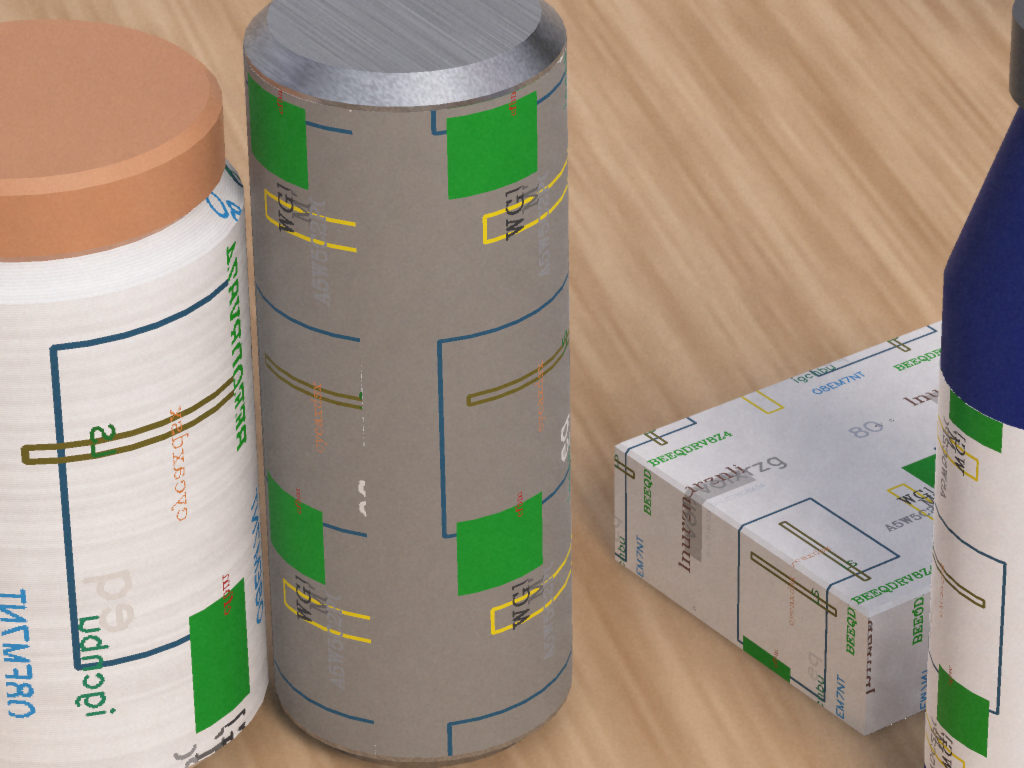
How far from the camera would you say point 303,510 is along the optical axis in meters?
0.731

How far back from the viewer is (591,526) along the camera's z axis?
822 mm

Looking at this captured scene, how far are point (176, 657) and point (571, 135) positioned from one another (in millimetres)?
266

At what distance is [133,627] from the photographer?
0.724 meters

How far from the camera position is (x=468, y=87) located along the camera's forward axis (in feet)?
2.255

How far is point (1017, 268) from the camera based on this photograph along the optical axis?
26.11 inches

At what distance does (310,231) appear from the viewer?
701 millimetres

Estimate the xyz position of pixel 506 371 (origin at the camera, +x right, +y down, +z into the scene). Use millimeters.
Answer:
(-1, -2, 715)

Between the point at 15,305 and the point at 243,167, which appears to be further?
the point at 243,167

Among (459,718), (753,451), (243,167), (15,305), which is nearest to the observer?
(15,305)

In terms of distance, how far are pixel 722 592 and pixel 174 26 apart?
0.960 ft

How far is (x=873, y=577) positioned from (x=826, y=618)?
0.036ft

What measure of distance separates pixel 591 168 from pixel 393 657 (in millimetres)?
239

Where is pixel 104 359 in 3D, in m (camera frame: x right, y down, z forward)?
(-0.066, -0.004, 0.697)

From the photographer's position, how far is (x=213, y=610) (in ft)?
2.409

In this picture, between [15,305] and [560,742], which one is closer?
[15,305]

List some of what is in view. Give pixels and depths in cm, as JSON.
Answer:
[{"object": "can", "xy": [414, 368], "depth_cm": 70.8}]

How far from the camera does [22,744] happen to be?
732mm
